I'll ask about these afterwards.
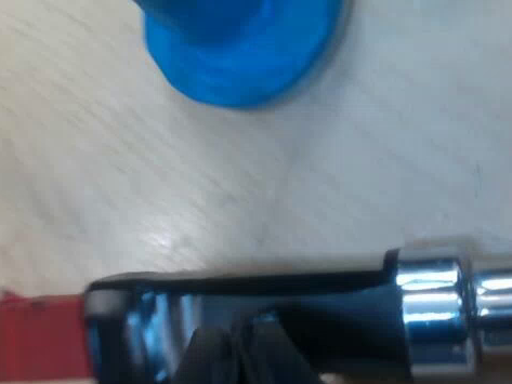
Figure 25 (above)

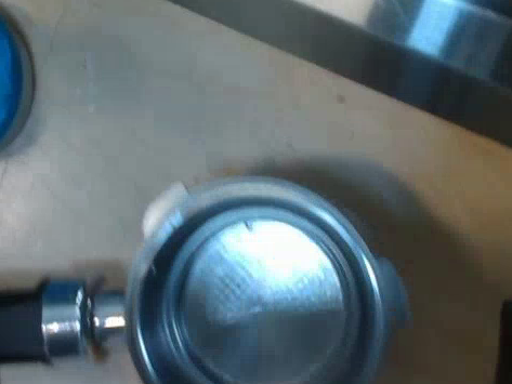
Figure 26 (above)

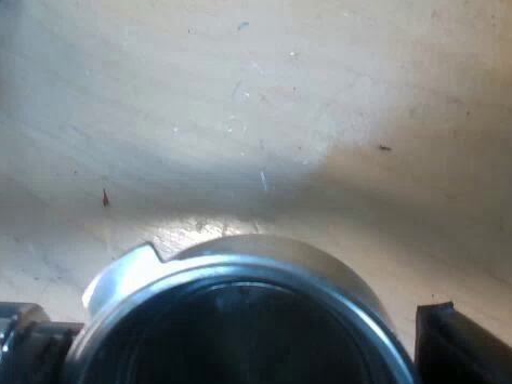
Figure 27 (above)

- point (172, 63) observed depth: 23.1 cm
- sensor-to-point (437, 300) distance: 21.9 cm
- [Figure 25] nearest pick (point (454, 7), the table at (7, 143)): point (454, 7)
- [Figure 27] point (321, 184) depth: 22.3 cm
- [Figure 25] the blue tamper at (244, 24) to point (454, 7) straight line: 4.4 cm
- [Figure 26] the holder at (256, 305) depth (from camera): 15.9 cm
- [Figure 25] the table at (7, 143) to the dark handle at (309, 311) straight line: 11.3 cm
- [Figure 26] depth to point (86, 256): 19.5 cm
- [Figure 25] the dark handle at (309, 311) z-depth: 12.5 cm
